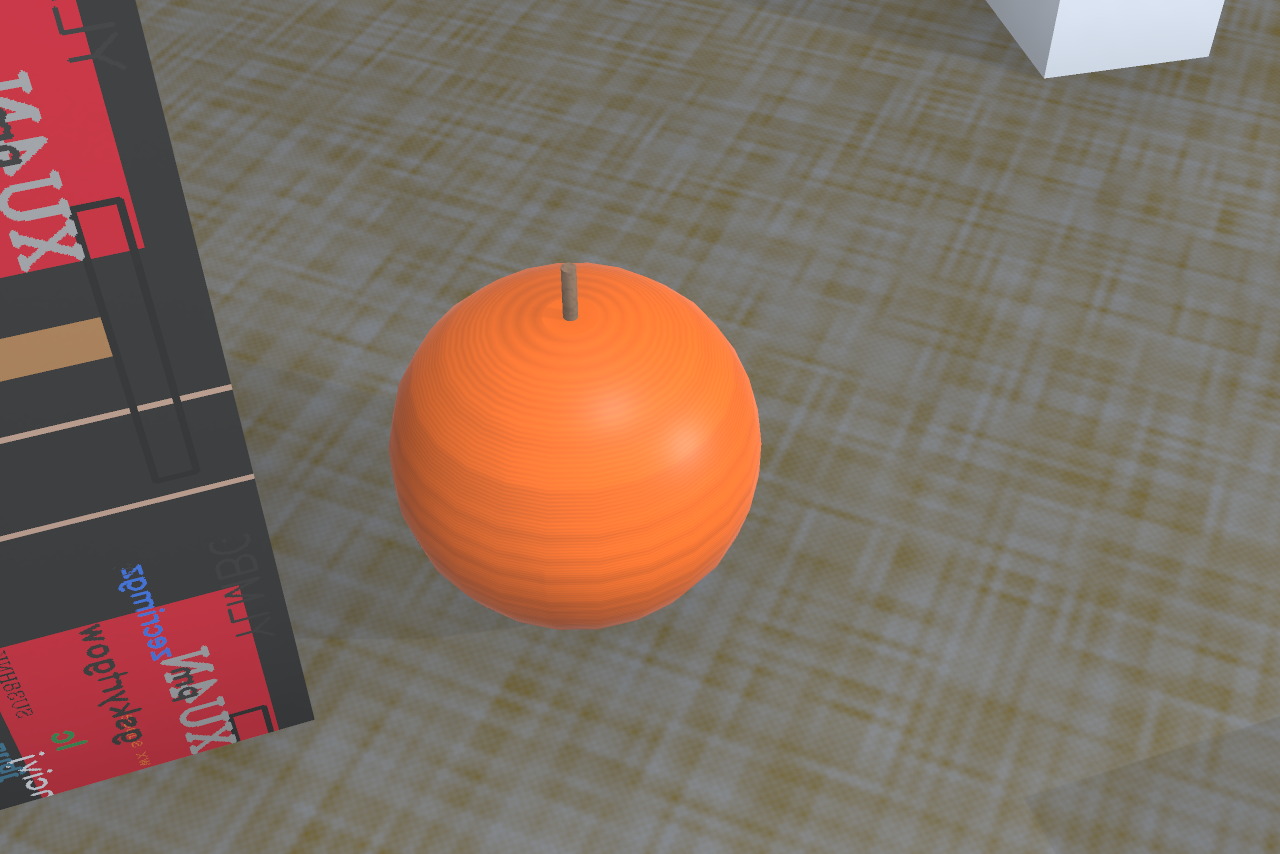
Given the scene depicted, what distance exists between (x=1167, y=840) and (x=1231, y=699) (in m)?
0.033

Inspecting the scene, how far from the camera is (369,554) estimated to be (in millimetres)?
302

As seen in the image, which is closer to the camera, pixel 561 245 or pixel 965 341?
pixel 965 341

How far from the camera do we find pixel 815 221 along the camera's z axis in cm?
37.5

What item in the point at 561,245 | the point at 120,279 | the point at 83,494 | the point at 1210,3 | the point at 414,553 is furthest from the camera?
the point at 1210,3

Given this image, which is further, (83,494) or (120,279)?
(83,494)

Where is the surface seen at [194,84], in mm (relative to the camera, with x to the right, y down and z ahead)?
(-116, -89, 416)

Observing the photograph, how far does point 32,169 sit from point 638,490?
10.4 centimetres

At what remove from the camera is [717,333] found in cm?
27.3

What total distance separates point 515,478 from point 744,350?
0.344 ft

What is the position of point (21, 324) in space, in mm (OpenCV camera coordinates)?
(-78, -13, 201)

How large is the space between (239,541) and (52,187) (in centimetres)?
6.8

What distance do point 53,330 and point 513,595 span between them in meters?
0.089

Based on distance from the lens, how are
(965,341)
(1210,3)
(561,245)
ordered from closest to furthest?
1. (965,341)
2. (561,245)
3. (1210,3)

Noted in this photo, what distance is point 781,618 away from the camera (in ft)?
0.956

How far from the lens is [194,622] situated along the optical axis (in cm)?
24.8

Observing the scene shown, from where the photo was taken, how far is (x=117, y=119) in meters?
0.187

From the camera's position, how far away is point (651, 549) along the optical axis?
256 millimetres

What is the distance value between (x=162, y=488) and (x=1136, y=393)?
0.663 ft

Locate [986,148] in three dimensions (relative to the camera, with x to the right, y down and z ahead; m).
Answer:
(0.086, -0.069, 0.396)

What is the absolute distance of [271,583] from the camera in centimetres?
24.8

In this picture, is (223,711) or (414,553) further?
(414,553)

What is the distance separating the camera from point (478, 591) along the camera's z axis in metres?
0.267
